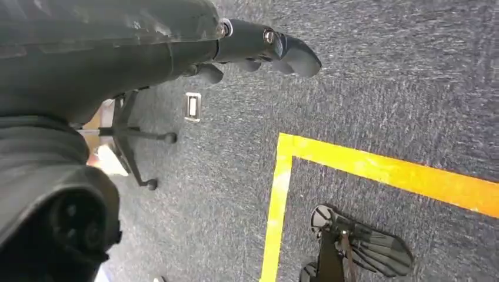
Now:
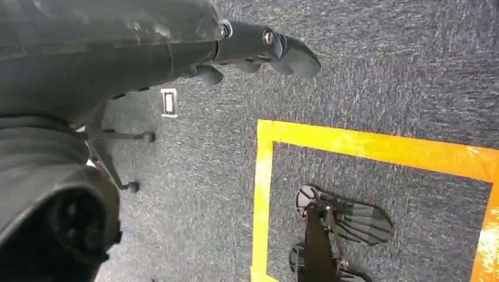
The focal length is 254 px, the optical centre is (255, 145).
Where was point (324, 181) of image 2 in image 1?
[342, 203]
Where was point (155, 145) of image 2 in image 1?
[176, 146]
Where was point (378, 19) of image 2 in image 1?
[414, 42]
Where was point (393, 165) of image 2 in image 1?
[419, 196]
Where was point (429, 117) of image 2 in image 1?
[463, 149]
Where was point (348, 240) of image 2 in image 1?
[363, 268]
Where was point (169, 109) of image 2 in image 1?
[192, 113]
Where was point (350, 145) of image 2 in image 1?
[373, 169]
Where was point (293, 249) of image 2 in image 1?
[304, 268]
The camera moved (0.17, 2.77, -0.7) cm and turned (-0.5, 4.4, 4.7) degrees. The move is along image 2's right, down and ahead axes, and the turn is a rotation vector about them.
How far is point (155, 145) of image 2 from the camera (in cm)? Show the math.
In image 1: (176, 146)
Lens distortion: small
Corrected for the turn = (176, 146) rotated by (0.5, -4.4, -4.7) degrees = (154, 151)
Shift in y = 151 - 145 = 6 px, too small to triangulate
Depth ≈ 103.3 cm
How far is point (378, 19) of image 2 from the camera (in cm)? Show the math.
In image 1: (414, 42)
Lens distortion: small
Corrected for the turn = (414, 42) rotated by (0.5, -4.4, -4.7) degrees = (380, 32)
Shift in y = 32 - 19 = 13 px
Pixels from centre = 32 - 145 = -113 px
Depth = (focal length · move down - pixels from centre · move ahead) / shift = (254 · 2.77 - (-113) · (-0.7)) / 13 = (703.58 - 79.1) / 13 = 624.48 / 13 = 48.0 cm
